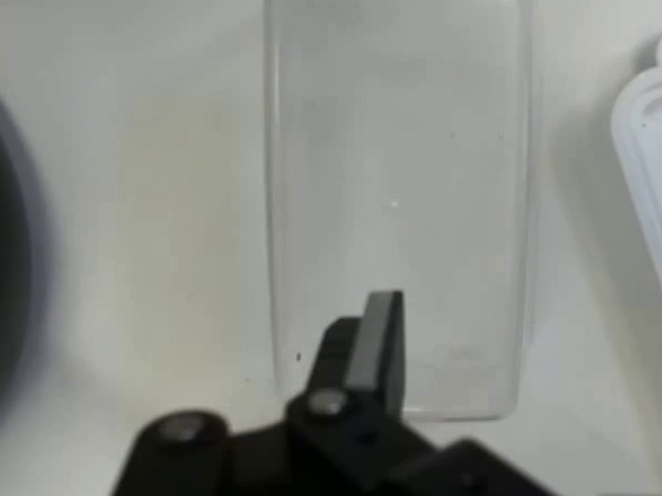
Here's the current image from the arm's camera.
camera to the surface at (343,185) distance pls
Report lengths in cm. Roughly 31.6 cm.
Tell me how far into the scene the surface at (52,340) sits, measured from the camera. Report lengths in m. Roughly 0.364 m.
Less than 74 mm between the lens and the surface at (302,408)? No.
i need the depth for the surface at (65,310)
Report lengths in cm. Roughly 35.9 cm.
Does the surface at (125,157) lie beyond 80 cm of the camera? No.
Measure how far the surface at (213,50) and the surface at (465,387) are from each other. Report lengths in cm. Roughly 16.3 cm.
